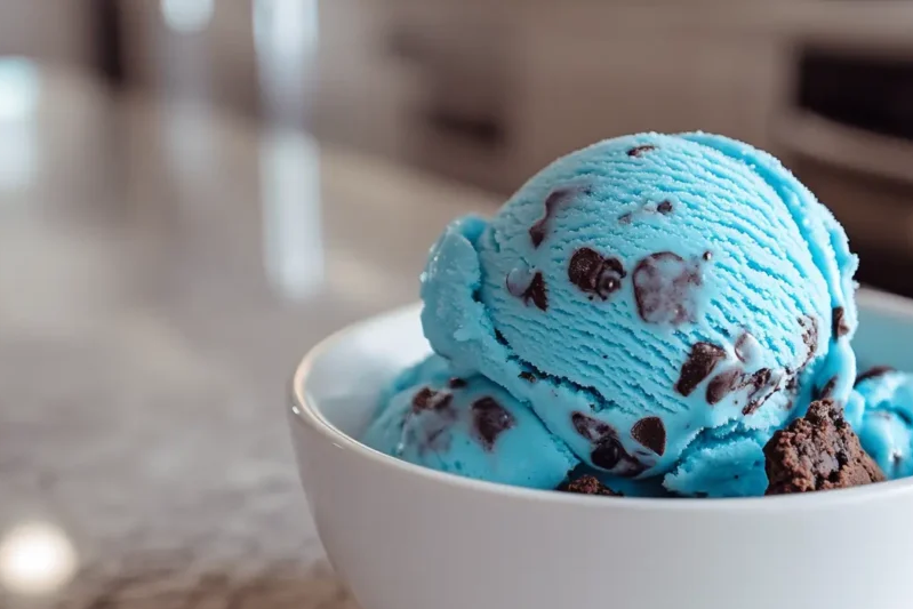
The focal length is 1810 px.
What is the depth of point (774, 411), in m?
0.304
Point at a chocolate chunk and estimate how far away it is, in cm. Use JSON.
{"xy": [817, 454], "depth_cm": 28.0}
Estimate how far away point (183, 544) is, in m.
0.353
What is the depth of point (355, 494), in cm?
26.7
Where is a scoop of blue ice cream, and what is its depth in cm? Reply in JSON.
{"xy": [650, 298], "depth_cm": 29.3}
